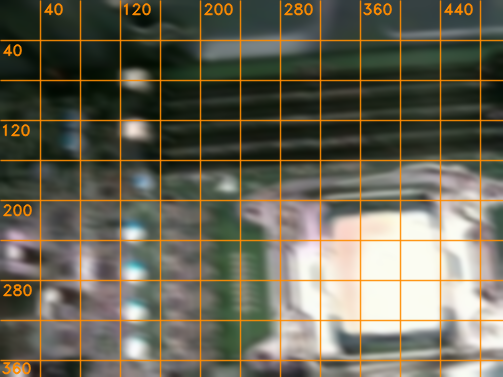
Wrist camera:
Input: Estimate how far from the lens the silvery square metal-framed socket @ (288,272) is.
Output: 6.8 in
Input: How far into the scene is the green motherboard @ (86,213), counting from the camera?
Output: 7.3 in
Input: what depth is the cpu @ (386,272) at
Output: 6.7 in
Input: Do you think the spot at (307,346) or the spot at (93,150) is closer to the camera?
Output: the spot at (307,346)
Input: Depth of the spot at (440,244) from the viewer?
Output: 6.8 in
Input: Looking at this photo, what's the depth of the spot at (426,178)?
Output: 7.2 in
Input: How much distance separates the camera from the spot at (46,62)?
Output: 7.1 in
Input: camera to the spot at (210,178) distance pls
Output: 7.4 in
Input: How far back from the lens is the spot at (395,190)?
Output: 7.1 in
